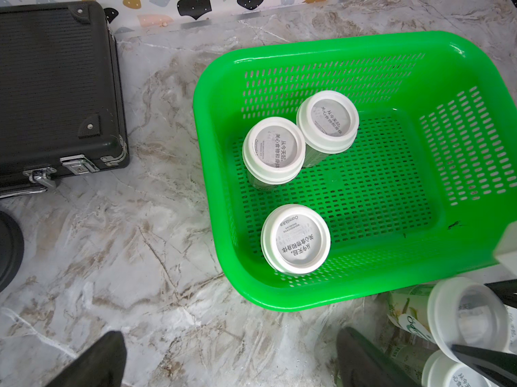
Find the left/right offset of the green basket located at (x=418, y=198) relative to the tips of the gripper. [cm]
Roughly 27.5 centimeters to the right for the green basket located at (x=418, y=198).
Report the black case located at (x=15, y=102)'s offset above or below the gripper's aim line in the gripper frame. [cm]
The gripper's vertical error to the black case located at (x=15, y=102), expressed in its own frame, is 7.3 centimeters up.
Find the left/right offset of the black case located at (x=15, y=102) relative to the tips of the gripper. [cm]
Roughly 24.7 centimeters to the left for the black case located at (x=15, y=102).
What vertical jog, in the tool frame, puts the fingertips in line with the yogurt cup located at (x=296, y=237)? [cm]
The TCP, moving up or down in the end effector's frame to center on the yogurt cup located at (x=296, y=237), needs to go 4.4 centimeters down.
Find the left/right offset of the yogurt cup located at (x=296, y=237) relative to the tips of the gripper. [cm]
Roughly 6.9 centimeters to the right for the yogurt cup located at (x=296, y=237).
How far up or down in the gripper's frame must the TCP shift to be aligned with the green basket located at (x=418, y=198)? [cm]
The up/down offset of the green basket located at (x=418, y=198) from the tool axis, in the gripper's own frame, is 4.8 centimeters down.
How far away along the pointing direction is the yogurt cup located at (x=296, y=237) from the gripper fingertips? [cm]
Close to 13.8 centimeters.
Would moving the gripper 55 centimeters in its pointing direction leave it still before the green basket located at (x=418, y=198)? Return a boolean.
false
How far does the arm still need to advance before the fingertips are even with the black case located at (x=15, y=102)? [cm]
Approximately 22.5 centimeters.
